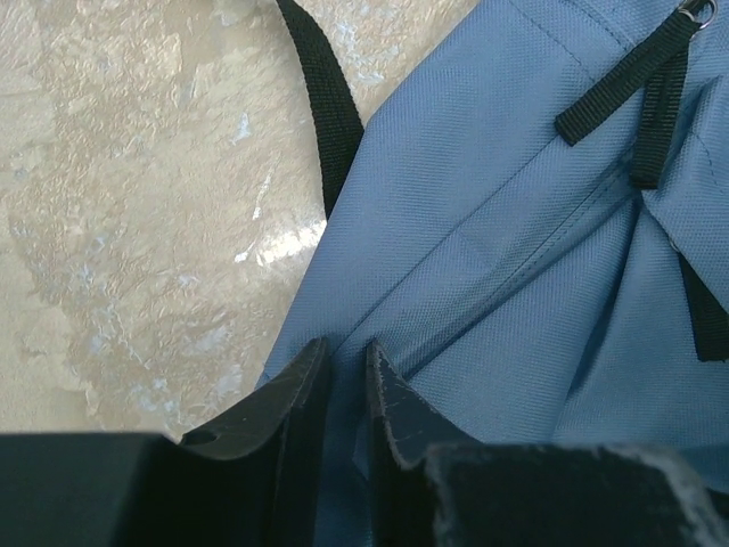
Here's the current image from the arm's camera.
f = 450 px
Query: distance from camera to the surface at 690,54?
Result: Close to 5.5 inches.
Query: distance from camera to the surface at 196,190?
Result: Depth: 7.1 inches.
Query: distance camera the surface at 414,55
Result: It's roughly 6.8 inches from the lens.
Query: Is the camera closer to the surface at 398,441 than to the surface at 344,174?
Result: yes
